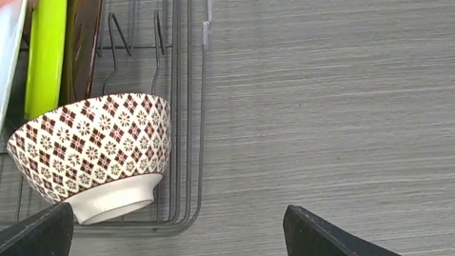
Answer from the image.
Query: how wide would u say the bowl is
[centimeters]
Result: 9.6
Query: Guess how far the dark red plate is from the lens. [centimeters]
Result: 23.1
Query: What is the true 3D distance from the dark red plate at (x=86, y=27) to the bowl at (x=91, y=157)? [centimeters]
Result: 8.2
